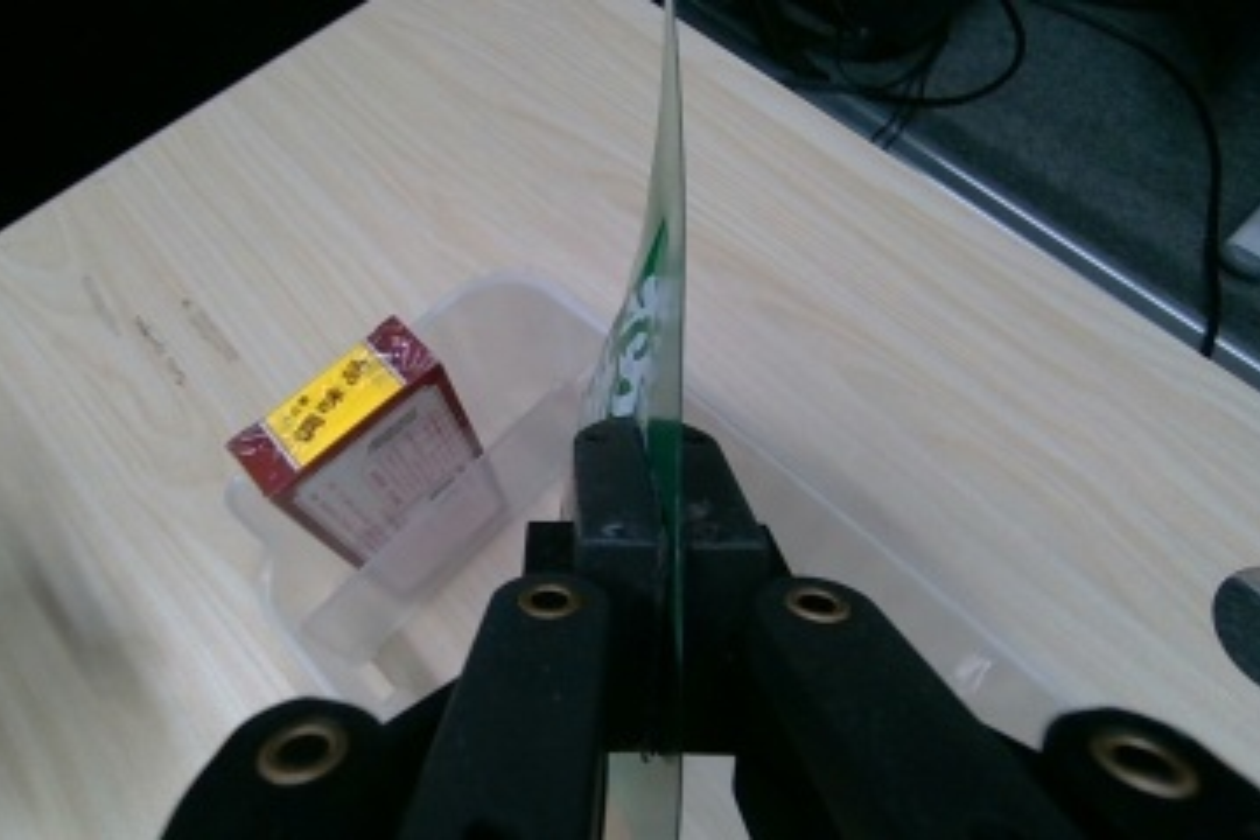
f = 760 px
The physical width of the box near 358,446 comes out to 2.3 in.
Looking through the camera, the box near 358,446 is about 8.3 in away.
